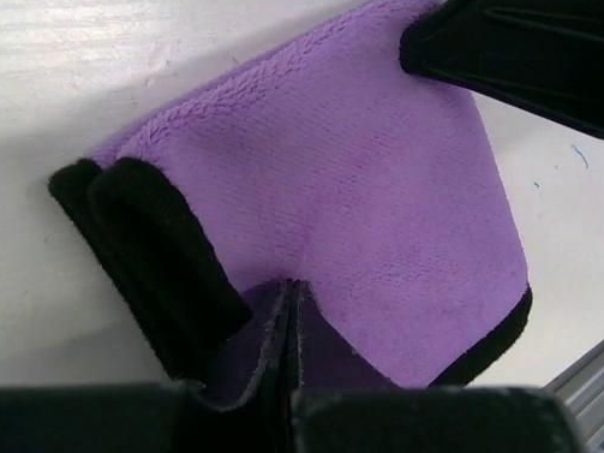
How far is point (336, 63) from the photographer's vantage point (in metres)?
0.151

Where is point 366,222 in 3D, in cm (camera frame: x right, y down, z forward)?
(2.3, -0.1, 16.3)

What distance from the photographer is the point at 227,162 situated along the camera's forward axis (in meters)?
0.137

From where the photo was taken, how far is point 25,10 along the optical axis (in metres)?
0.111

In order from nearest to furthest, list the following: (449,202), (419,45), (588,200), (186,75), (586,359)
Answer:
(186,75)
(419,45)
(449,202)
(588,200)
(586,359)

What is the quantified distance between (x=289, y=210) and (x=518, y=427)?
119 millimetres

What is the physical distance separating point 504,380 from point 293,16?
0.713 ft

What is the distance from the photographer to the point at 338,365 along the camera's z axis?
0.082 meters

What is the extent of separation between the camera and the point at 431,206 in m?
0.176

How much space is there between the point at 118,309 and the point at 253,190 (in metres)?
0.051

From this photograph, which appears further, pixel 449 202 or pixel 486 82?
pixel 449 202

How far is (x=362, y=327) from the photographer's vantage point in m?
0.165

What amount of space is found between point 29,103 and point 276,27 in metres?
0.074

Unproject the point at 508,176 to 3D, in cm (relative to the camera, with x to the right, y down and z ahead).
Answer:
(10.1, -2.5, 22.3)

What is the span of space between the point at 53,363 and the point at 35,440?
11.0cm

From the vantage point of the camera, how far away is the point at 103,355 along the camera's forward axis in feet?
0.444

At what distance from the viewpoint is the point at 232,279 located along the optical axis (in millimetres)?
141

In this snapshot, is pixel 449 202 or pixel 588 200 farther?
pixel 588 200

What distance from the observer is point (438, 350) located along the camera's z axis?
7.03 inches

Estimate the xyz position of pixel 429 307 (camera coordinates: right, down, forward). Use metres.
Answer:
(0.048, 0.030, 0.176)

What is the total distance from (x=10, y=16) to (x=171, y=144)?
46 mm

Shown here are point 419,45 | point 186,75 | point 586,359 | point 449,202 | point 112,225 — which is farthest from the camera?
point 586,359
